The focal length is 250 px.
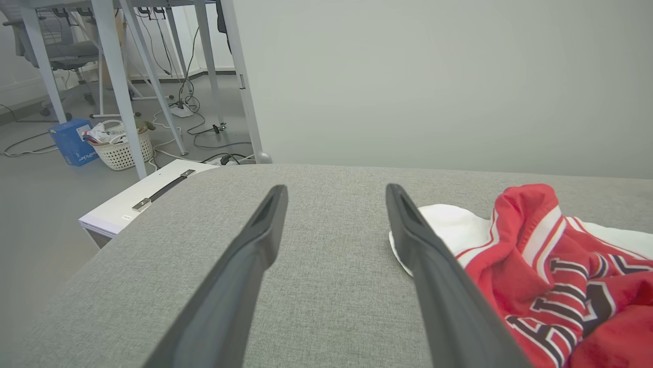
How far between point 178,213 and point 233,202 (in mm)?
73

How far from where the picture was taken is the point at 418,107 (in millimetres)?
548

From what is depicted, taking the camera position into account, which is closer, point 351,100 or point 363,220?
point 363,220

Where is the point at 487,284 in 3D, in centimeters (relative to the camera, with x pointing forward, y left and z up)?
(18.5, -12.0, -8.3)

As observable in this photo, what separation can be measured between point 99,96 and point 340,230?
2.69 metres

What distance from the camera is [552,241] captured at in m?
0.20

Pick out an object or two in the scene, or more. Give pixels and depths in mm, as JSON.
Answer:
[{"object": "white basket", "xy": [120, 148], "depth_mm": 1101}, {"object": "garment", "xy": [551, 276], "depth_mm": 185}]

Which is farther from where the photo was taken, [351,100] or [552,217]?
[351,100]

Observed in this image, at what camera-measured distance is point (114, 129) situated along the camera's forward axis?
1216mm

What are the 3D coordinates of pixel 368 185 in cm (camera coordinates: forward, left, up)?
(34.9, -5.7, -1.4)

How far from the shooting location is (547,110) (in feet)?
1.63

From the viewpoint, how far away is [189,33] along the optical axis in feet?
7.95

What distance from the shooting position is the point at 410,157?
61.8cm

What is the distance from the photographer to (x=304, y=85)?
572 millimetres

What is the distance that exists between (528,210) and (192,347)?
0.27 meters

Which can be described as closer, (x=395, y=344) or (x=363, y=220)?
(x=395, y=344)

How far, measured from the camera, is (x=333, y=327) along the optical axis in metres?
0.19

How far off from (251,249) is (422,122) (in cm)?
56.5
